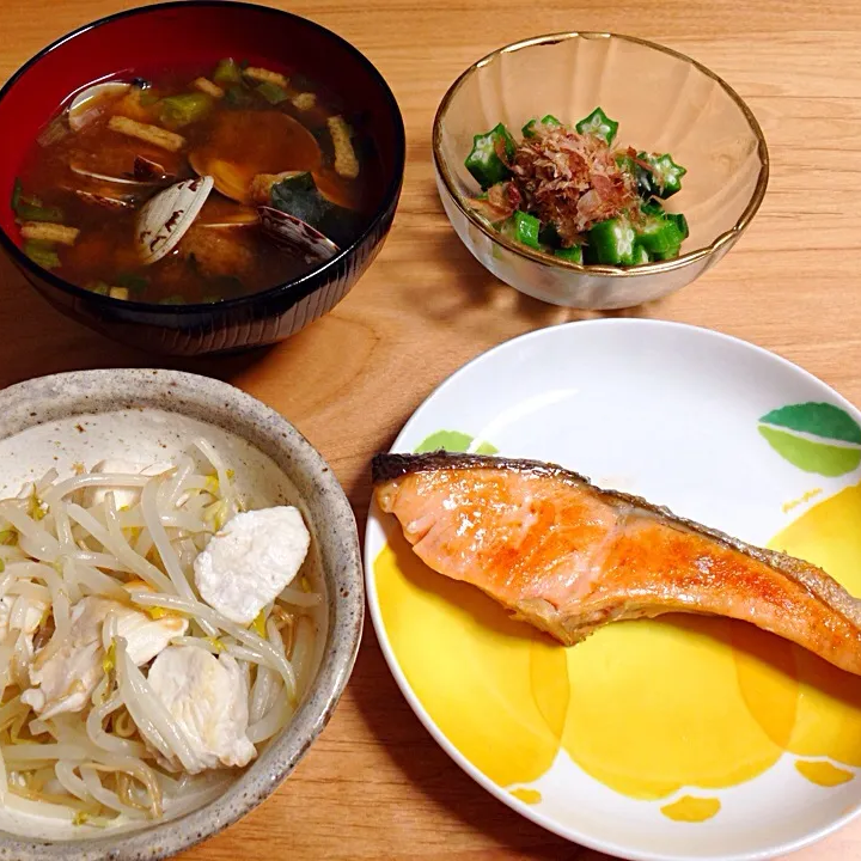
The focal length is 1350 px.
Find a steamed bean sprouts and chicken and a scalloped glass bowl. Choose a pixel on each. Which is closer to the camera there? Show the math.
Steamed bean sprouts and chicken: at (113, 640), depth ≈ 32.3 cm
Scalloped glass bowl: at (646, 123), depth ≈ 45.0 cm
Depths: 32.3 < 45.0
Closer: steamed bean sprouts and chicken
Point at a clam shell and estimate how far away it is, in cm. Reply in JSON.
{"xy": [170, 217], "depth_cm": 38.3}
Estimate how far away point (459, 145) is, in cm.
43.2
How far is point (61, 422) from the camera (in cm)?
34.9
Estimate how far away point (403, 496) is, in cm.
35.8
